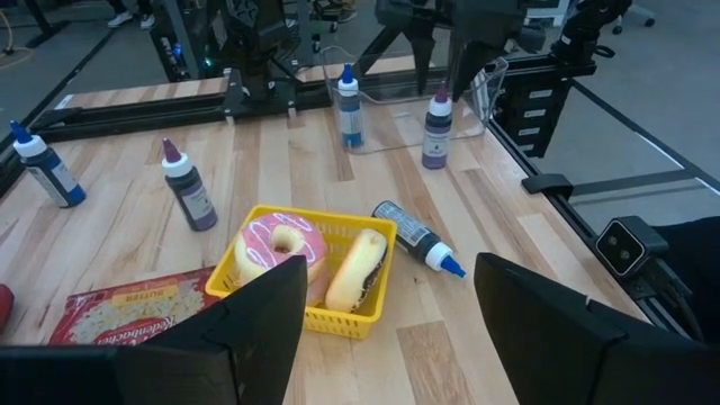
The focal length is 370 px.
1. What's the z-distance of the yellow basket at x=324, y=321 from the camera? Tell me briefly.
308 millimeters from the camera.
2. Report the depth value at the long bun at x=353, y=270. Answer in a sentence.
Its depth is about 299 millimeters.
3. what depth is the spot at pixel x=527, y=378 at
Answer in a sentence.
I'd say 80 millimeters.
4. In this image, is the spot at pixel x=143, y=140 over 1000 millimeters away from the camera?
no
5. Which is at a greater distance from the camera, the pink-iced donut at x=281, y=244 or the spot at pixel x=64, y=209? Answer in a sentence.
The spot at pixel x=64, y=209 is further.
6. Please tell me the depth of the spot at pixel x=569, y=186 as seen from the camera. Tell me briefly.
470 millimeters, roughly.
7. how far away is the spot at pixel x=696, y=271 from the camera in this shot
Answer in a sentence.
The depth is 454 millimeters.
